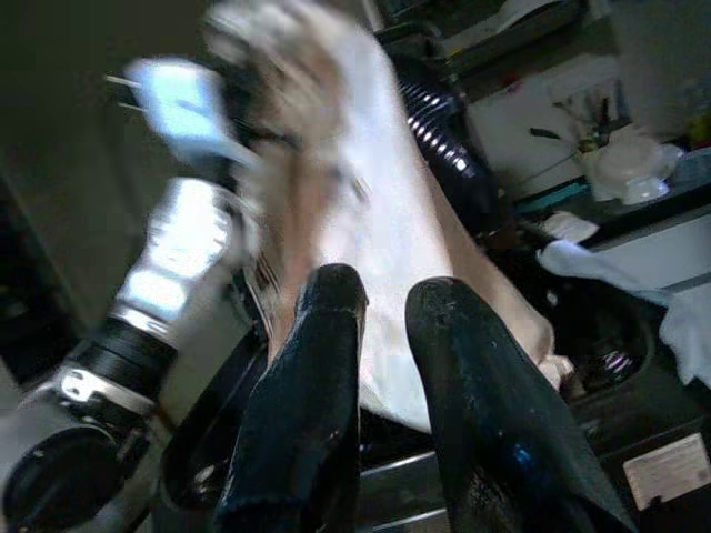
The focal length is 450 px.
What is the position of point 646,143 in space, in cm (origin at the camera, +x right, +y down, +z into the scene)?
(65.5, -26.2, 101.3)

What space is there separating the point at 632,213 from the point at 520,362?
3.463ft

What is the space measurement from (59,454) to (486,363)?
0.924 ft

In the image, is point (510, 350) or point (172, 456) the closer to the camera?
point (510, 350)

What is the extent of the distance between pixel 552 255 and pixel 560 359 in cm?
18.9

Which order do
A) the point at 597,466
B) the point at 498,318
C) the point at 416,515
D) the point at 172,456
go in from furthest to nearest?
the point at 172,456
the point at 416,515
the point at 498,318
the point at 597,466

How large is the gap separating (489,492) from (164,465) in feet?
1.945

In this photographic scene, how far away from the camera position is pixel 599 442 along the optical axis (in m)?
0.371

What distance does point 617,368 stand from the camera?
0.401m

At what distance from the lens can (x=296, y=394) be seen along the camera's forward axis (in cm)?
6.2

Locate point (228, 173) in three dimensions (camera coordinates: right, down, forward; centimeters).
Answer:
(-8.7, -5.9, 30.7)

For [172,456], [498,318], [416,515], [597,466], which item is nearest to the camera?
[597,466]

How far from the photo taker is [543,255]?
0.587m

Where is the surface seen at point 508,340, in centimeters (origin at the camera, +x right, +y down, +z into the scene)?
(2.5, 1.3, 7.3)

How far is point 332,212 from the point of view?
1.044ft

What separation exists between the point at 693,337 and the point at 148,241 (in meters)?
0.465

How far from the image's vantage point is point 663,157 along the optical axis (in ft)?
3.207

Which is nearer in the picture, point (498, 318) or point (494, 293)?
point (498, 318)

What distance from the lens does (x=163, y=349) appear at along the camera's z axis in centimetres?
30.4

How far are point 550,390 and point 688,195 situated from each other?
1075 mm

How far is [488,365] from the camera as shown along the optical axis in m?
0.066

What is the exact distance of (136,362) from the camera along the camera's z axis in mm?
294

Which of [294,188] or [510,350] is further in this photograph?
[294,188]
